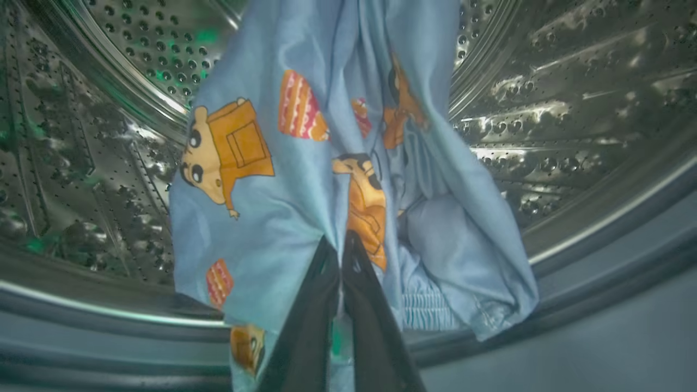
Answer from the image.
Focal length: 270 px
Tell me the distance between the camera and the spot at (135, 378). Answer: 0.108 m
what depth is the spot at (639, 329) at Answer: 0.096 m
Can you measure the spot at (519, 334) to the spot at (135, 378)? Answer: 0.173 m
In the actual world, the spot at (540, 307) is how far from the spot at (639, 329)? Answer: 0.036 m
